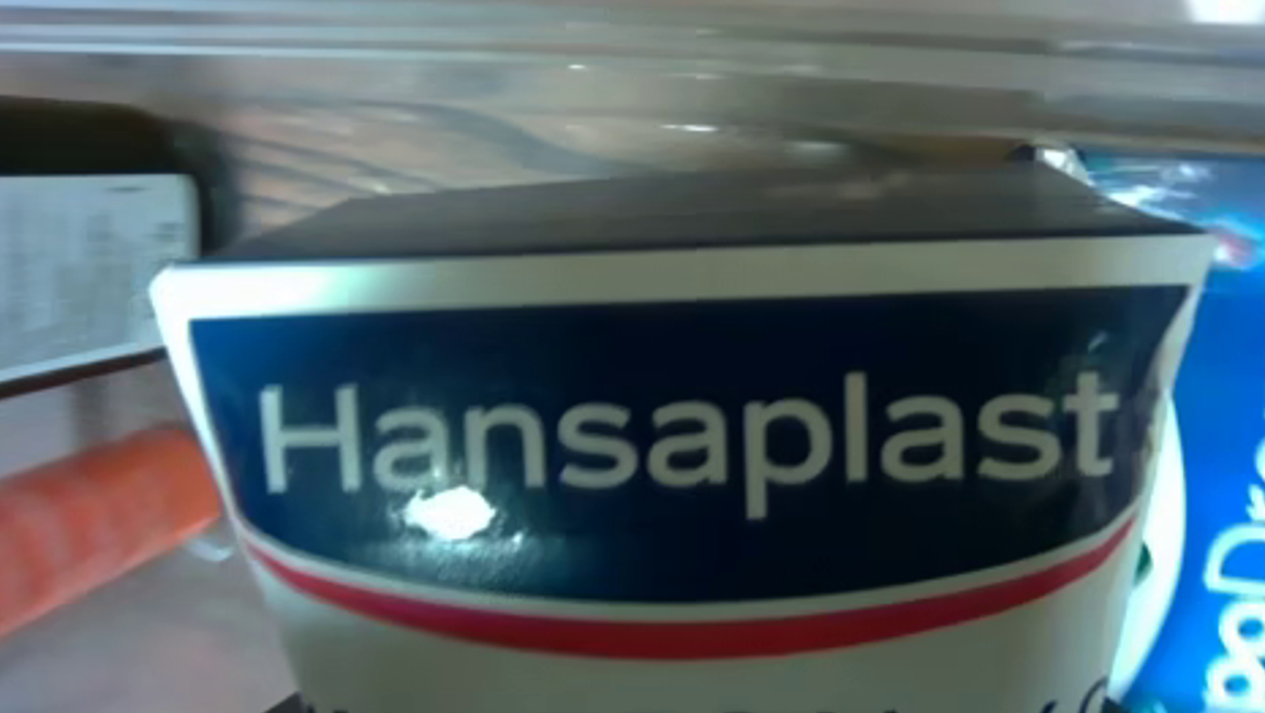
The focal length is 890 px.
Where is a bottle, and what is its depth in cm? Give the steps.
Location: (17, 205)
Edge pixels: (31, 99), (31, 387)
Span in pixels = 387 - 99 = 288 px
Actual span ~ 5.4 cm
Distance from the camera = focal length * actual span / span in pixels = 890 * 5.4 / 288 = 16.7 cm
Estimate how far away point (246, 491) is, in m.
0.064
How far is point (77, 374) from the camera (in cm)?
17.4
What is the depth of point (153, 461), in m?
0.201
